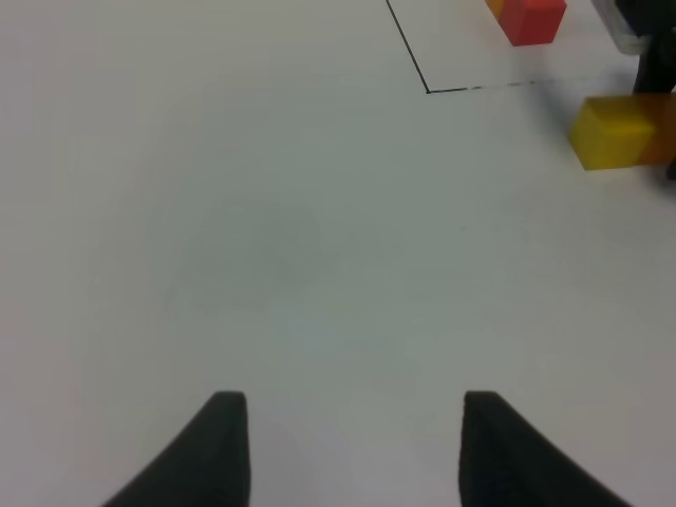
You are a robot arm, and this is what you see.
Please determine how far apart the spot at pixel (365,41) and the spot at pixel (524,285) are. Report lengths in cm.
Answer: 28.4 cm
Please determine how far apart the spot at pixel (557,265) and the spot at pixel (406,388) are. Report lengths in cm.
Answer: 14.5 cm
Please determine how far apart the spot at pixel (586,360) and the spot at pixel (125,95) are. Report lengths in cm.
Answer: 39.1 cm
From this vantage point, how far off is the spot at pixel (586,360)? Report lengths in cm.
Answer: 39.1 cm
